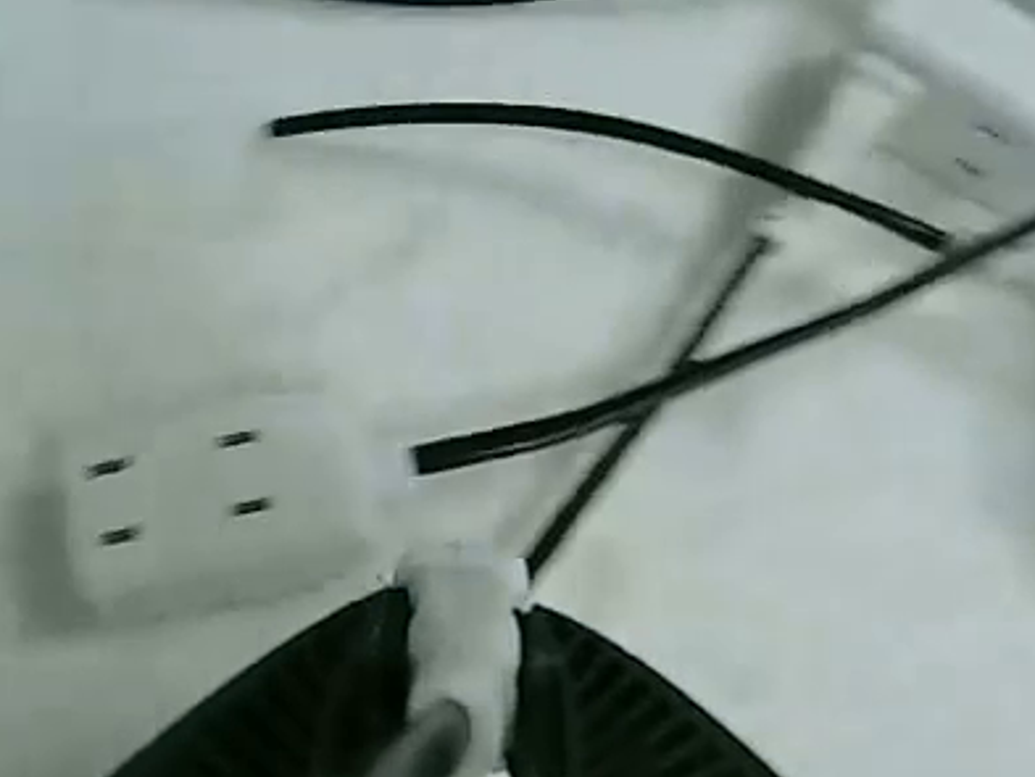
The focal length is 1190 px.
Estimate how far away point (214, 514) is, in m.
0.207
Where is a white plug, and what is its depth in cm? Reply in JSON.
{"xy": [459, 607], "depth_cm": 13.4}
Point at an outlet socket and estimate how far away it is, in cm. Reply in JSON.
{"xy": [209, 507], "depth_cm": 20.8}
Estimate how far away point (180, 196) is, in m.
0.233
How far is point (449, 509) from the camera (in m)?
0.210
